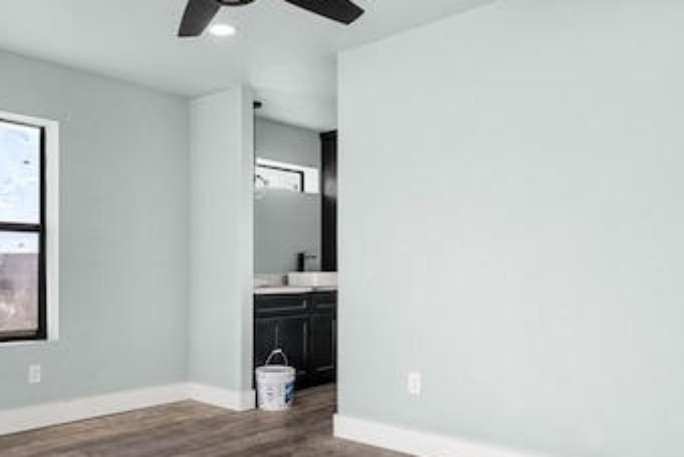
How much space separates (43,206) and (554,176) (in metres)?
3.32

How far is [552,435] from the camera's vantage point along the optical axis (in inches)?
122

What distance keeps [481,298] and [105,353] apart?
2723 millimetres

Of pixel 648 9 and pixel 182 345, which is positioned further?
pixel 182 345

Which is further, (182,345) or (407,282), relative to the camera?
(182,345)

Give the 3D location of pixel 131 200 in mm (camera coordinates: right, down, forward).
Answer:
(-1635, -216, 4570)

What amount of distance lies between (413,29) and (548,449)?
7.99ft

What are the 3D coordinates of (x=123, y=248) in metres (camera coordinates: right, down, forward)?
(-1.68, 0.16, 4.49)

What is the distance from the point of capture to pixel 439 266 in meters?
3.55

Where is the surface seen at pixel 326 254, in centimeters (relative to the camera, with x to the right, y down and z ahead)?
(-19, 30, 657)

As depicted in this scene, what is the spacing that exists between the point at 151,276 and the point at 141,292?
0.16 meters

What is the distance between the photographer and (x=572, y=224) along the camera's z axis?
3130mm

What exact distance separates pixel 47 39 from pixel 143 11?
0.81 metres

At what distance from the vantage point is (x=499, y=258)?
3342mm

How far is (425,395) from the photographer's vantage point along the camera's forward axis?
353 cm

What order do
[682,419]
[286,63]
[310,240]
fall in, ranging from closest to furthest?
[682,419] → [286,63] → [310,240]

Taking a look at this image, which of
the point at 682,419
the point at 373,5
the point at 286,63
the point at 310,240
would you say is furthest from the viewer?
the point at 310,240

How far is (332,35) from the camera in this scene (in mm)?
3752

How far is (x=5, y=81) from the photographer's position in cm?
384

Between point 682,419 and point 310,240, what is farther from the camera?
point 310,240

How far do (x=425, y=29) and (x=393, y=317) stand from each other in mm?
1685

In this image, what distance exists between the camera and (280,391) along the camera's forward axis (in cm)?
450

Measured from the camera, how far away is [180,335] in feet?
15.9
